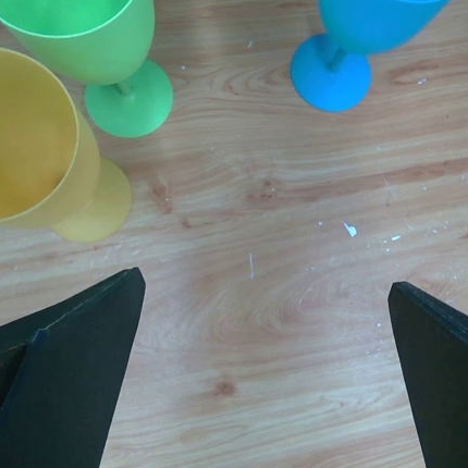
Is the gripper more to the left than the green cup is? no
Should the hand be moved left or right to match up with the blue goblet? right
